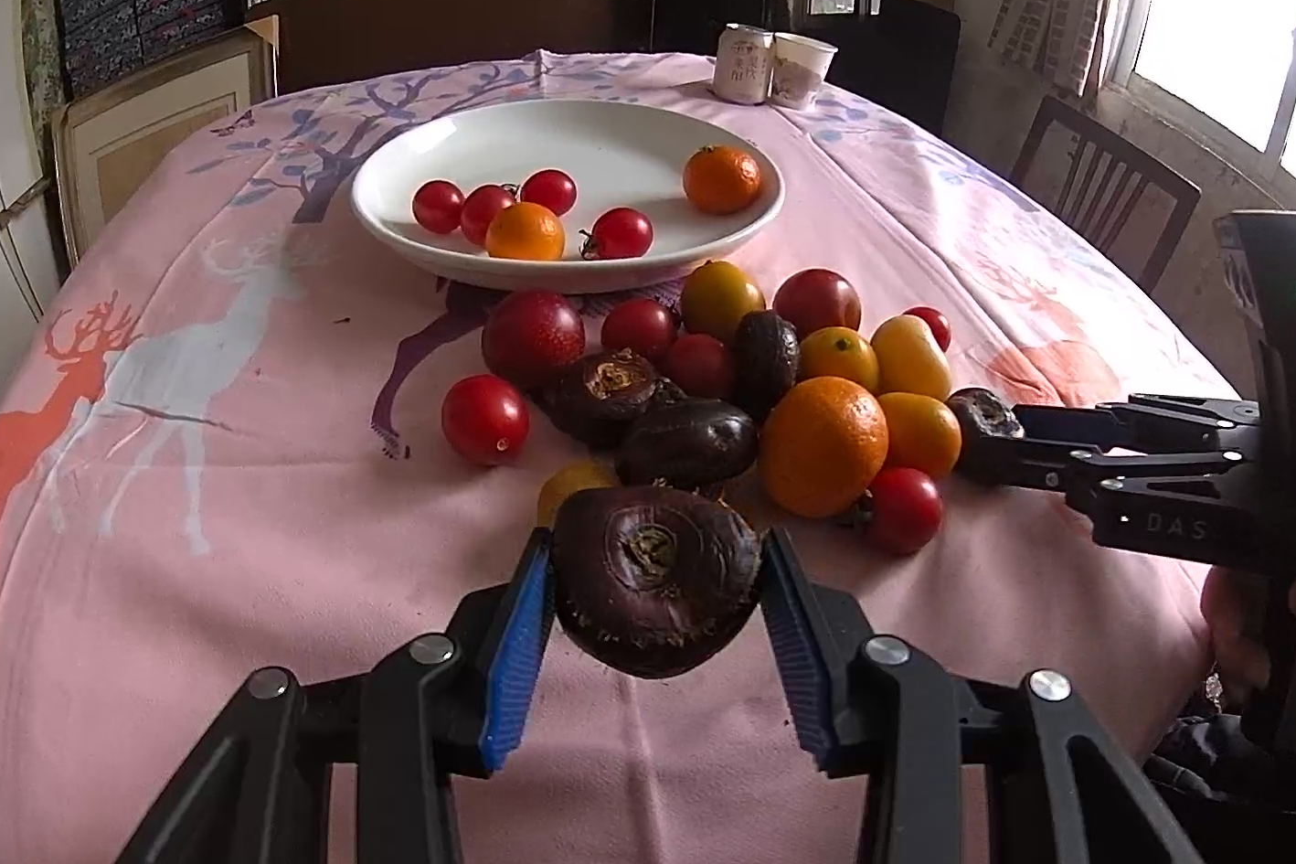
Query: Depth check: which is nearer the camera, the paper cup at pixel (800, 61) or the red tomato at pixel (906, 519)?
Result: The red tomato
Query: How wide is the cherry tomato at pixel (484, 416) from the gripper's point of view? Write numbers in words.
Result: Three centimetres
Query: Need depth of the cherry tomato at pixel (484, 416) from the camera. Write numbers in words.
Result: Eighteen centimetres
